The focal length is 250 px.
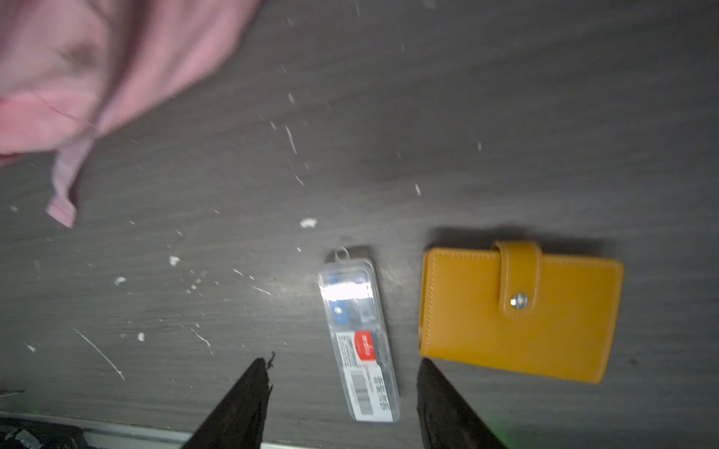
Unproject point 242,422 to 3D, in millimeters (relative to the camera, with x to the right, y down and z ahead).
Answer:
(-29, 51, 70)

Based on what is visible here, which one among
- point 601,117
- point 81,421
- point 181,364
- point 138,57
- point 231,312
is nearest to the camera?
point 601,117

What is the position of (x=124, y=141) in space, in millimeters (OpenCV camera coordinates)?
(-185, -65, 209)

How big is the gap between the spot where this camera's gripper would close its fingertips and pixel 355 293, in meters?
0.09

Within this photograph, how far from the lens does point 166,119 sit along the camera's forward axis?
195 mm

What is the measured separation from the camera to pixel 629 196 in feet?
0.46

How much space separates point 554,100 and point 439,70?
0.06 metres

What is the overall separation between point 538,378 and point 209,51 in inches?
12.21

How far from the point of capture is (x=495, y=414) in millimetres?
191

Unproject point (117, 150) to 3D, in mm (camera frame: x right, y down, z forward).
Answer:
(-194, -59, 213)

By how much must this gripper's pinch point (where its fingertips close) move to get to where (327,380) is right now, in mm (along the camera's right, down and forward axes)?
(-16, 77, 128)

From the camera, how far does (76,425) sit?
1.137 ft

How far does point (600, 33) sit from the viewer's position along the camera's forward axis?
0.13 metres

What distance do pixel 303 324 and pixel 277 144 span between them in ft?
0.45

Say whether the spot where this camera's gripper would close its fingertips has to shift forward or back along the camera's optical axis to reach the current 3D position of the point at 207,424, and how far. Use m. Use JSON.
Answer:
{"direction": "back", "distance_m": 0.030}

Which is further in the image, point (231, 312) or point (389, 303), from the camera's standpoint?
point (231, 312)

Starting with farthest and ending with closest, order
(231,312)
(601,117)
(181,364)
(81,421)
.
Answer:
(81,421) → (181,364) → (231,312) → (601,117)

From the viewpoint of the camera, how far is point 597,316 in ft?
0.47

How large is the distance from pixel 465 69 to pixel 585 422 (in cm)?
23.6

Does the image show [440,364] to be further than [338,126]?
Yes

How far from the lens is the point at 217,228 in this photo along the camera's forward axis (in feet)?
0.69

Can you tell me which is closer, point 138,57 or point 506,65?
point 506,65

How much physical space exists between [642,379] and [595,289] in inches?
3.15

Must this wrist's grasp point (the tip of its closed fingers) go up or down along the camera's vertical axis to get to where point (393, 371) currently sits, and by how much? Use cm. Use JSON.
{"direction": "down", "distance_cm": 5.4}

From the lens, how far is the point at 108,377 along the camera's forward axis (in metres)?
0.30

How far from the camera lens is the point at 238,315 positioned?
0.746 ft

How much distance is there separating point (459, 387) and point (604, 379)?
0.299 ft
